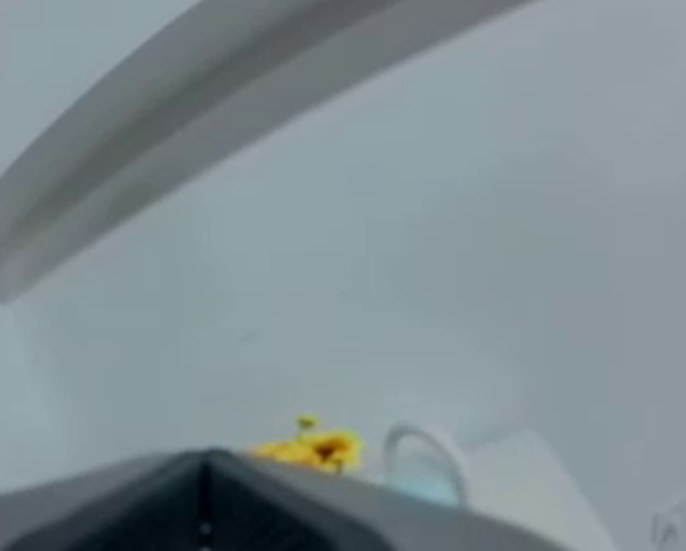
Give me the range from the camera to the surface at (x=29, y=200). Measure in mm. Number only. 500
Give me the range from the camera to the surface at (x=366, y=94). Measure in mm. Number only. 519
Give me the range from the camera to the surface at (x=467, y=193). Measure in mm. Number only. 528
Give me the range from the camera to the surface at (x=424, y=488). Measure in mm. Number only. 242
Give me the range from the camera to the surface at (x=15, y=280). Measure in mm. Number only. 561
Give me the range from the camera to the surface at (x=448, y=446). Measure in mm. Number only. 228
